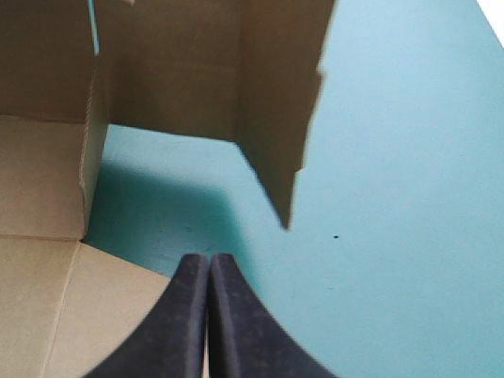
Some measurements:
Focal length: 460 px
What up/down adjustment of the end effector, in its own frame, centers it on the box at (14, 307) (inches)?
Move the gripper 5 in down.
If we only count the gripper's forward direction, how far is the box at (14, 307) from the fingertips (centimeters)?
Approximately 15 cm.
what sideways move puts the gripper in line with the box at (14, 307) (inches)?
5 in left, approximately.
